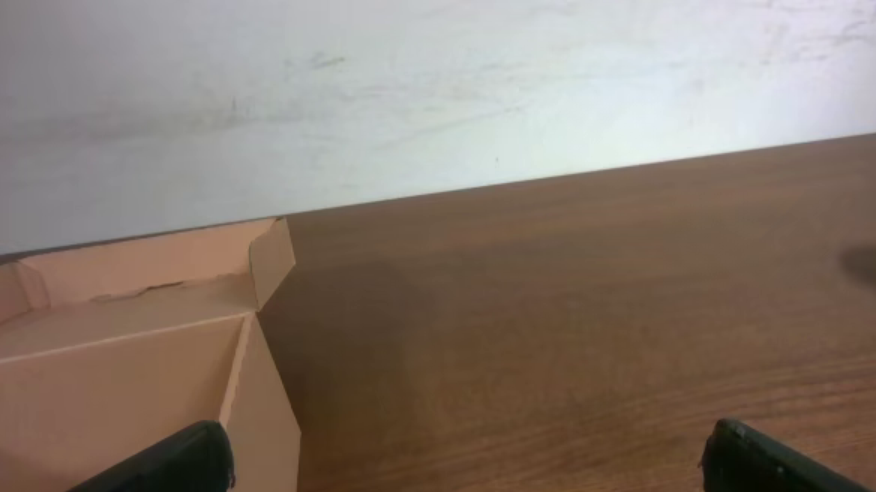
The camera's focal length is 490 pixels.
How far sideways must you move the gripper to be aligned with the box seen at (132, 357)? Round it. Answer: To line the gripper up with the box seen at (132, 357), it needs to move 18cm left.
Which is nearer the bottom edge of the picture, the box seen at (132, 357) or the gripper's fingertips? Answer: The gripper's fingertips are nearer the bottom of the picture than the box seen at (132, 357).
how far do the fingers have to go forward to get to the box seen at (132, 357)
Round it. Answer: The approach-axis offset between the TCP and the box seen at (132, 357) is 14cm.
